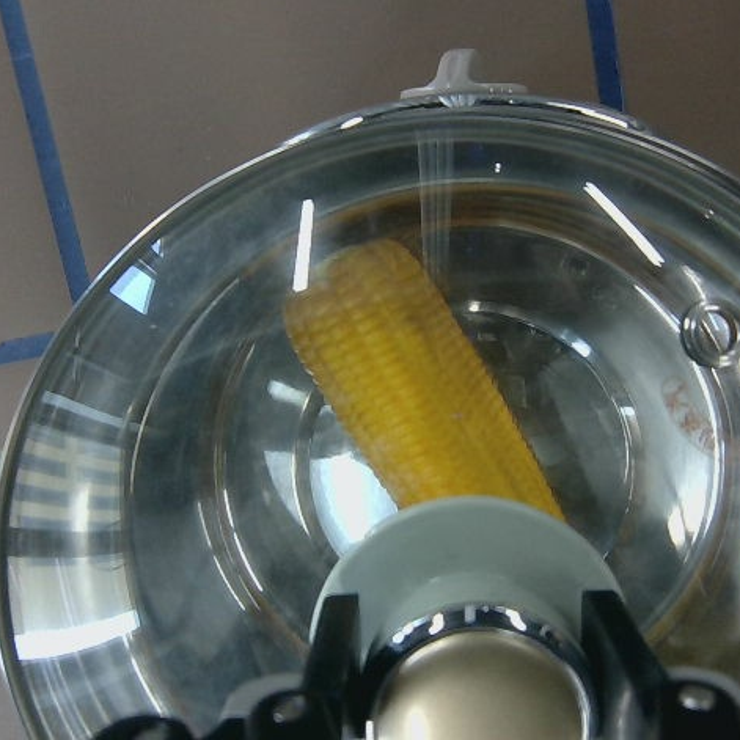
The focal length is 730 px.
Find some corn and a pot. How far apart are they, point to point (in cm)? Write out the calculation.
Corn: at (374, 332), depth ≈ 22.6 cm
Pot: at (706, 393), depth ≈ 25.2 cm
Offset across the image ≈ 11.5 cm
Depth offset = 25.2 - 22.6 = 2.6 cm
Straight-line distance = √(offset across the image² + depth offset²) = √(11.5² + 2.6²) = 11.8 cm
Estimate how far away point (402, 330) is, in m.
0.227
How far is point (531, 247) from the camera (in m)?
0.243
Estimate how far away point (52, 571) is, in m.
0.197
